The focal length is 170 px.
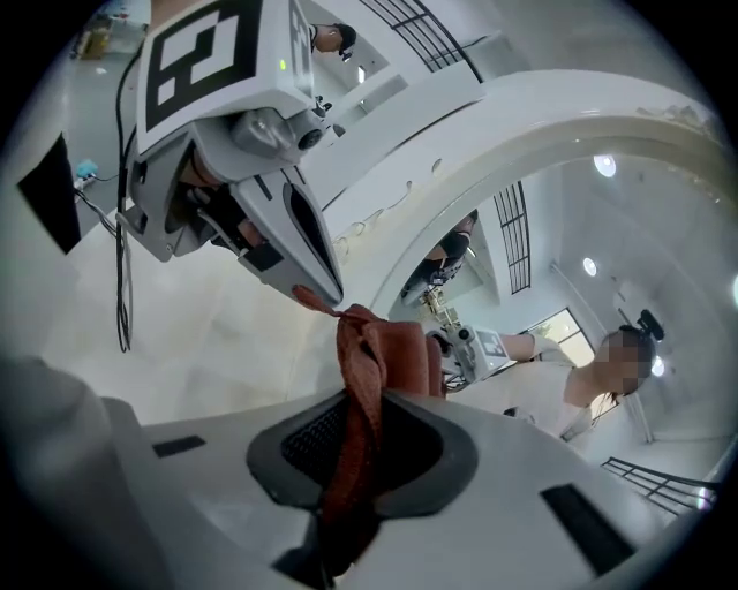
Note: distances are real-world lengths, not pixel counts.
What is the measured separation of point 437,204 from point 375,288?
0.14 m

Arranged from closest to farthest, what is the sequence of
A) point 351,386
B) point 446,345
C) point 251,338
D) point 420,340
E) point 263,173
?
point 263,173 < point 351,386 < point 420,340 < point 251,338 < point 446,345

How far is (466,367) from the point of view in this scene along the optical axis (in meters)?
0.24

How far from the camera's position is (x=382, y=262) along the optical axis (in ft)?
0.69

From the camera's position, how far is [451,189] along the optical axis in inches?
7.58

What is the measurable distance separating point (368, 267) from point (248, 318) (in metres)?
0.17

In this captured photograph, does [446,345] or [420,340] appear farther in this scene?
[446,345]

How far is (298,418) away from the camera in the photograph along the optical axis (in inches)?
2.48

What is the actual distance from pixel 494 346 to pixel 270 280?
0.33 m

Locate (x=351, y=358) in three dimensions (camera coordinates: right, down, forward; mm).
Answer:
(-11, 37, 106)

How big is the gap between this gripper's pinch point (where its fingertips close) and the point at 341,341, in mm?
28

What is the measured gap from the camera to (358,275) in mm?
207

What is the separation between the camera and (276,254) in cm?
8.4

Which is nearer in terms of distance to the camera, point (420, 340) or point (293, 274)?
point (293, 274)

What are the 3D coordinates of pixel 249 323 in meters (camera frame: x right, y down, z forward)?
(-0.156, 0.031, 0.201)

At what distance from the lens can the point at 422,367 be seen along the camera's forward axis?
0.381ft

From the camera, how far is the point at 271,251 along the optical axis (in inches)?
3.23

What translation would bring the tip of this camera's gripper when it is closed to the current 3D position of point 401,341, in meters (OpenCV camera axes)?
(0.030, -0.024, 0.012)

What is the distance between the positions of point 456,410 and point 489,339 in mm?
255

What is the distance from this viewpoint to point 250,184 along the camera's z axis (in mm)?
61

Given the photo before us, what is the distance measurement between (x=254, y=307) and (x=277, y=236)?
184 millimetres

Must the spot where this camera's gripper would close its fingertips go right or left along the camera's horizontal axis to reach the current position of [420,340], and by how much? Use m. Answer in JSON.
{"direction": "right", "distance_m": 0.044}

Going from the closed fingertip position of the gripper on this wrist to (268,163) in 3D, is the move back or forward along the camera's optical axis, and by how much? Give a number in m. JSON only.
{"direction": "back", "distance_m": 0.037}

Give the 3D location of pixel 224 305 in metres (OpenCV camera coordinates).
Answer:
(-0.183, 0.008, 0.183)

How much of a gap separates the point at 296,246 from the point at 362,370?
8.2 centimetres

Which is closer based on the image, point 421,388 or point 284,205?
point 284,205

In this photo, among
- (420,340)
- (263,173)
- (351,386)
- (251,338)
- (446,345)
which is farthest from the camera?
(446,345)
